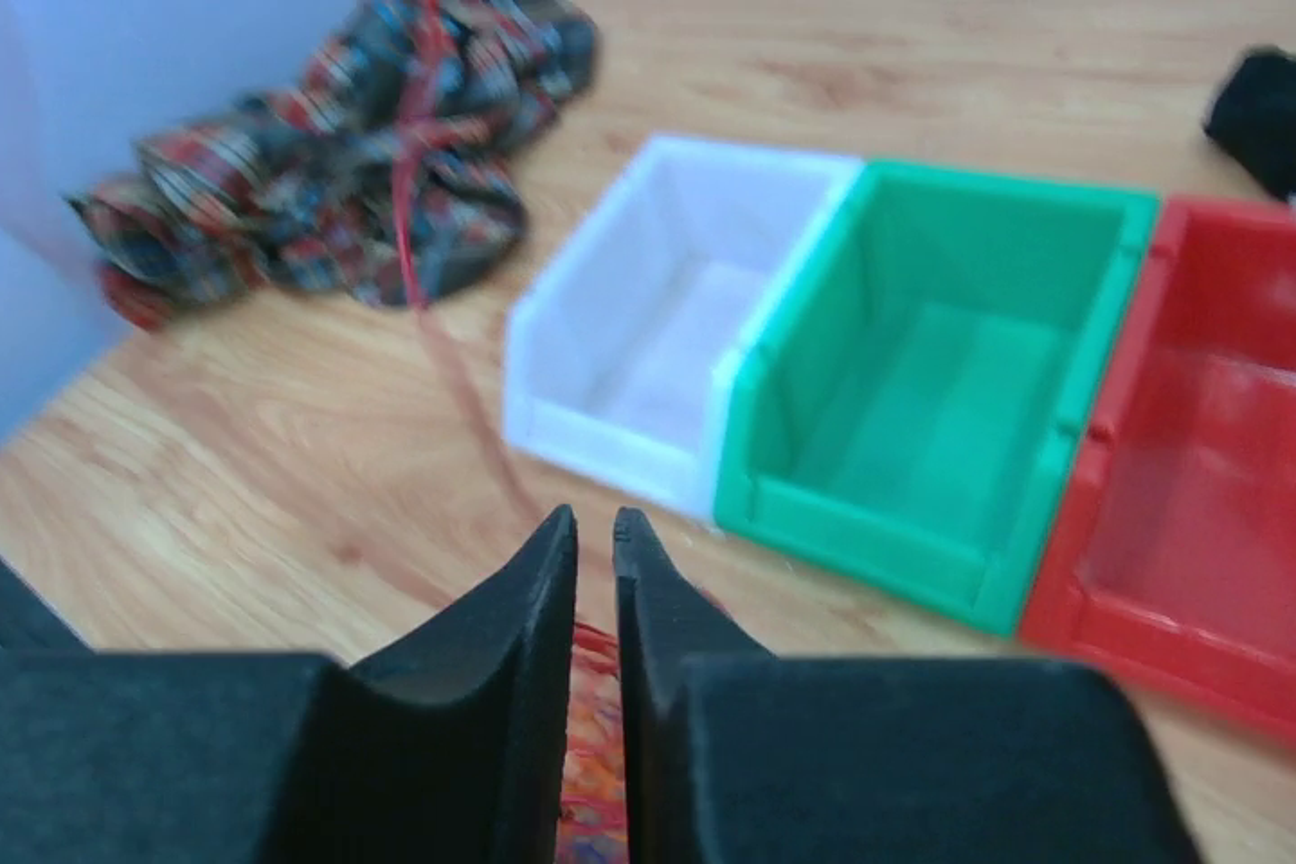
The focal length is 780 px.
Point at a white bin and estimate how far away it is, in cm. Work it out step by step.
Location: (639, 315)
Opposite edges: (586, 473), (727, 144)
Span in pixels = sqrt((727 - 586)**2 + (473 - 144)**2) = 358 px
Physical span ~ 18.5 cm
Depth = focal length * physical span / span in pixels = 780 * 18.5 / 358 = 40.3 cm
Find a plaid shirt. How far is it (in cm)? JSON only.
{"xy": [252, 206], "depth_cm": 54.2}
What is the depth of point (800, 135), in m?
0.516
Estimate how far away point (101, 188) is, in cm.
54.0
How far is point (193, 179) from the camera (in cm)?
52.5
